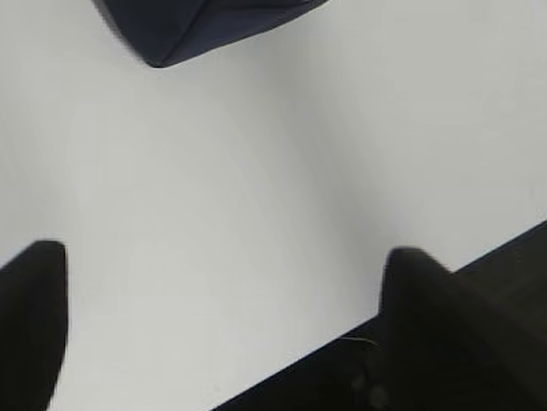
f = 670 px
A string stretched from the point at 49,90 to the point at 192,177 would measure 99 millimetres.
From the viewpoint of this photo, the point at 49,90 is 378 millimetres away.
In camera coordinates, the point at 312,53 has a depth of 445 millimetres.
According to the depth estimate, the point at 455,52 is 487 millimetres from the camera.
